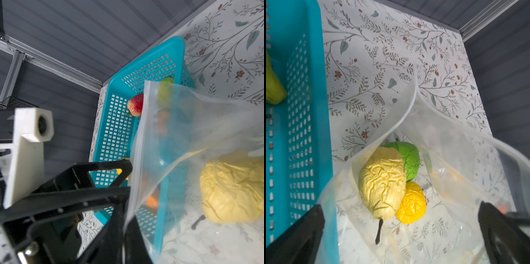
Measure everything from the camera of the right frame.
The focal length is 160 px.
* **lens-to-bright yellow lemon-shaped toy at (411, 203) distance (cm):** 24.1
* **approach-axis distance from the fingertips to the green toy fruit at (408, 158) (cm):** 14.2
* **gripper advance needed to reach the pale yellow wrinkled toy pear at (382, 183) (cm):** 7.4
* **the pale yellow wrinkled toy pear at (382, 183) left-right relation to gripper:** left
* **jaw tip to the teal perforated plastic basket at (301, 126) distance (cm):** 15.6
